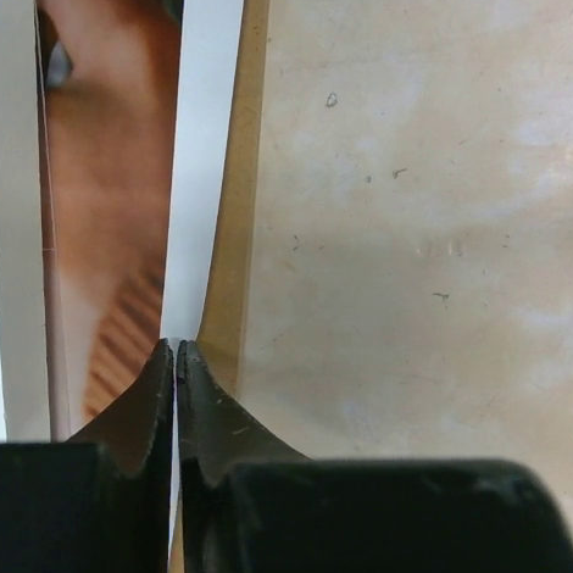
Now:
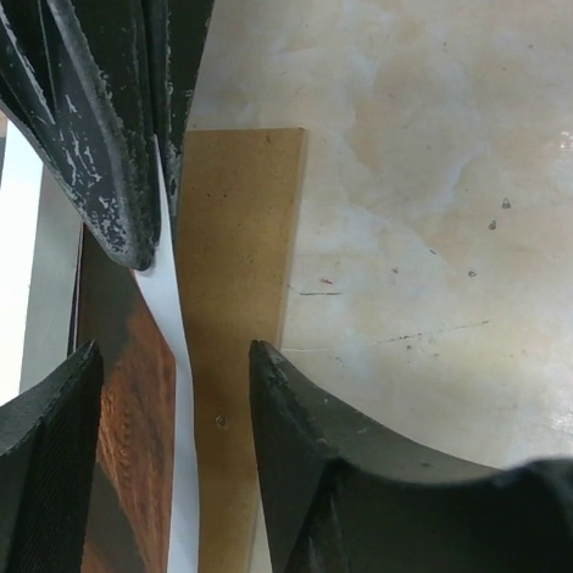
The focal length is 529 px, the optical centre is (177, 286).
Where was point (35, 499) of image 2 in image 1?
on the gripper
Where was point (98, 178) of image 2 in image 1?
moved
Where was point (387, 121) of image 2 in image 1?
out of view
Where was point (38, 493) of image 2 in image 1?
on the gripper
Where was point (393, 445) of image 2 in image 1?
on the gripper
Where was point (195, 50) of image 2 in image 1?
moved
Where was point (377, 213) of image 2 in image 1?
out of view
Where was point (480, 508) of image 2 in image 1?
on the gripper
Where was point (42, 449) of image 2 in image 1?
on the gripper
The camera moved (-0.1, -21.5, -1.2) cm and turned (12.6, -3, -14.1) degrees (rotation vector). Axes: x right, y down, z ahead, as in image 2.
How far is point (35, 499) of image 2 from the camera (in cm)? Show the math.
Same point in image 1: it moves with the camera, so can't triangulate
Estimated depth: about 8.0 cm
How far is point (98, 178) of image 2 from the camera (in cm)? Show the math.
Same point in image 1: it moved, so can't triangulate
Estimated depth: about 10.8 cm
